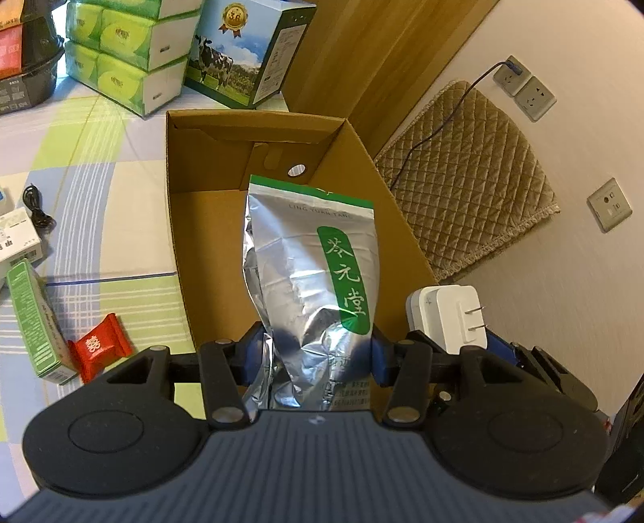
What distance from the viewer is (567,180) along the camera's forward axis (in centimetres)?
46.5

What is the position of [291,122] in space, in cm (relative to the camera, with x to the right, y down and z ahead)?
(-2.8, -14.8, 30.9)

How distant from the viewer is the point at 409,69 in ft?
2.187

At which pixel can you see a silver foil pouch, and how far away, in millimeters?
(309,265), 133 millimeters

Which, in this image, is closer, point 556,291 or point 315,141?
point 315,141

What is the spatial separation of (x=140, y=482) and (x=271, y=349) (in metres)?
0.094

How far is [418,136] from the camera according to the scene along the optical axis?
72.4cm

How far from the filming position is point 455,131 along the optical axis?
25.33 inches

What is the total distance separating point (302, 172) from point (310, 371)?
0.337 m

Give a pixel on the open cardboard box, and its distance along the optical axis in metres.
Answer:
(201, 225), 0.342 metres

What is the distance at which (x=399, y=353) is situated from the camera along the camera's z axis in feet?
0.337

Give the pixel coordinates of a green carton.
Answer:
(34, 318)

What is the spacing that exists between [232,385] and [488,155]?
709 mm

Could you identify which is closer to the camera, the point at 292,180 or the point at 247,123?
the point at 247,123

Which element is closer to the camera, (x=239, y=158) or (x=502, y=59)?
(x=239, y=158)

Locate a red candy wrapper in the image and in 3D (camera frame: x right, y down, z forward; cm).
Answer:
[100, 348], at (-20.0, 8.6, 21.6)

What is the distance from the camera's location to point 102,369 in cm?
22.3

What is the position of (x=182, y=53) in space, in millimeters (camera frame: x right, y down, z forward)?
(-205, -310, 350)

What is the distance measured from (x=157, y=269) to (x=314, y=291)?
0.245 meters

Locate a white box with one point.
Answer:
[18, 241]

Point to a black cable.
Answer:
(38, 207)

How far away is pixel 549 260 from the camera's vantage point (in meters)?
0.532

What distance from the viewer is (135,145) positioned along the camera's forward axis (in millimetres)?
354
